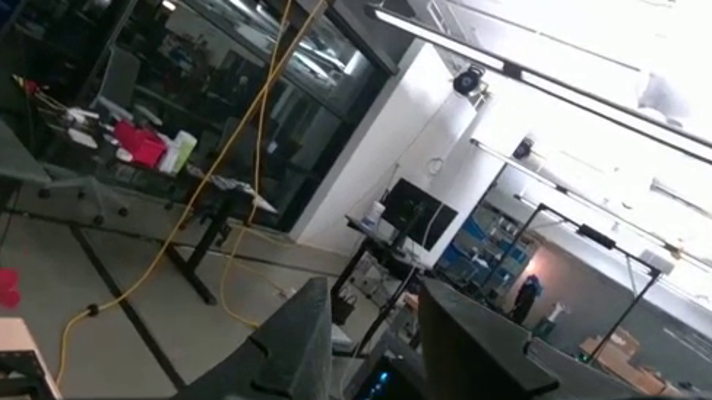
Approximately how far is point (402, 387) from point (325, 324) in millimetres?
2904

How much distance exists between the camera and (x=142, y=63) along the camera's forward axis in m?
3.595

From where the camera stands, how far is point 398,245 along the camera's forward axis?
3.398 metres

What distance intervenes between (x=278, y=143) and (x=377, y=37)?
59.40 inches

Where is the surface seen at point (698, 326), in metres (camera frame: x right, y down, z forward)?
(3.111, 1.155, 4.367)

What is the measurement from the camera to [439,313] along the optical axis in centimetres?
8.8

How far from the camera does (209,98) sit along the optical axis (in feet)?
13.201

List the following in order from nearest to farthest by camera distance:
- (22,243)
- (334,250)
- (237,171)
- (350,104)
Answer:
(22,243), (237,171), (350,104), (334,250)

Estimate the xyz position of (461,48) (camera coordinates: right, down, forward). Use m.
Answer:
(0.670, -0.969, 3.090)

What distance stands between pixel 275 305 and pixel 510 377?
3.870 metres

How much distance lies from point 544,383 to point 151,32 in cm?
405.1

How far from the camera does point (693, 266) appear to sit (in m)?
4.473

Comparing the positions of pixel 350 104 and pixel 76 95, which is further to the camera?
pixel 350 104

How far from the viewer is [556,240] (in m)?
4.723

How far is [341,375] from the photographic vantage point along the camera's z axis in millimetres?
3319

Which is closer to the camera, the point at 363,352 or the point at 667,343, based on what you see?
the point at 363,352

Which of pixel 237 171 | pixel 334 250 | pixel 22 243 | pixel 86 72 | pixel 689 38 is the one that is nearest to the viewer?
pixel 22 243

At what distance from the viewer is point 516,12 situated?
3.980 m

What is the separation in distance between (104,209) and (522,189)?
159.97 inches

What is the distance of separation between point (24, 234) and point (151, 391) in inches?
49.55

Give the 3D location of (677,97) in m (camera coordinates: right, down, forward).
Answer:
(2.372, -0.760, 3.592)

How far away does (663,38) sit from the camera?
314.8 cm

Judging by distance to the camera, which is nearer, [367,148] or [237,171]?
[237,171]
